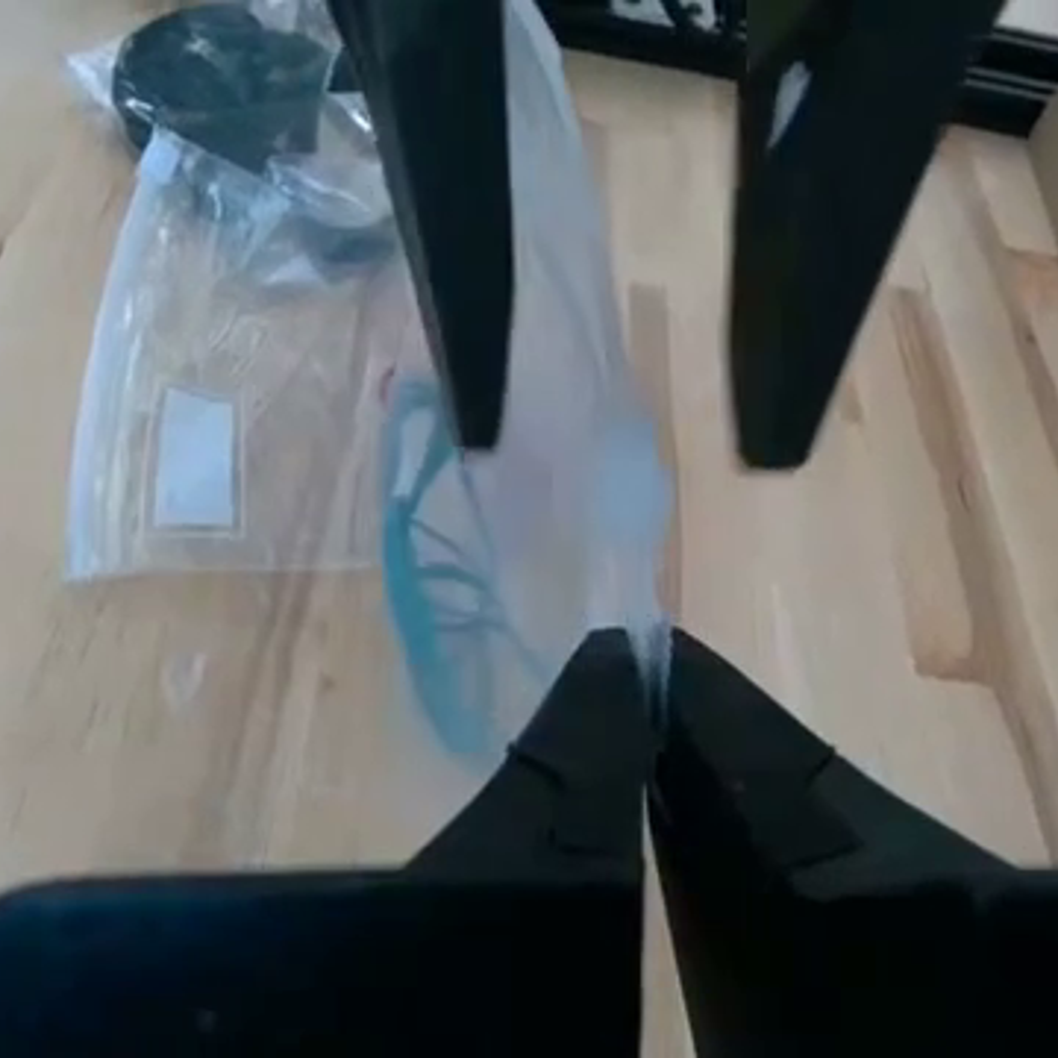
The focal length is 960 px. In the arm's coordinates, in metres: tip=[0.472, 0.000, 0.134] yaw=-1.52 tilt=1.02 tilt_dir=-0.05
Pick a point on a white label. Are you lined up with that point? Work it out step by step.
White label: at (195, 468)
Where the gripper would land, going straight down: (505, 973)
Error right in the picture ≈ -0.097 m
Error up in the picture ≈ 0.132 m
Picture right, in the arm's axes = (cos(yaw), sin(yaw)) = (cos(-1.52), sin(-1.52)) = (0.051, -0.999)
Picture up, in the arm's axes = (-sin(yaw), cos(yaw)) = (0.999, 0.051)
Move = error right · picture right + error up · picture up = -0.097 · (0.051, -0.999) + 0.132 · (0.999, 0.051) = (0.127, 0.104) m
Target = tip + move = (0.472, 0.000) + (0.127, 0.104) = (0.599, 0.104) m
Distance to move = √(0.127² + 0.104²) = 0.164 m
Lined up (within 0.02 m)? 0.164 ≥ 0.02, so no
